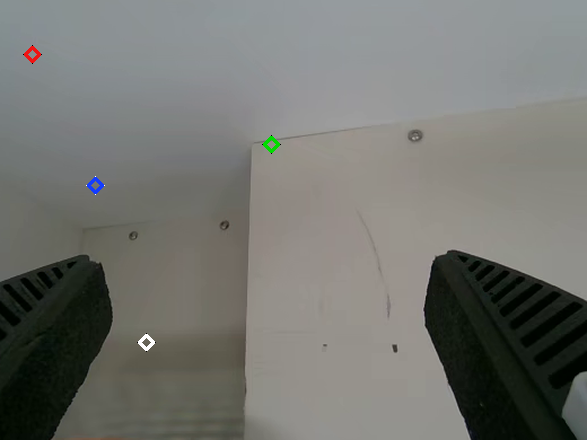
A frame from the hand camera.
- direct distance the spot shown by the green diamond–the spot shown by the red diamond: 0.229 m
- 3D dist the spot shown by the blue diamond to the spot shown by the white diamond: 0.211 m
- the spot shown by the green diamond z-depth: 0.476 m
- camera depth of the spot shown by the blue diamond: 0.556 m
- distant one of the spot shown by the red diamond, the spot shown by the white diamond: the spot shown by the white diamond
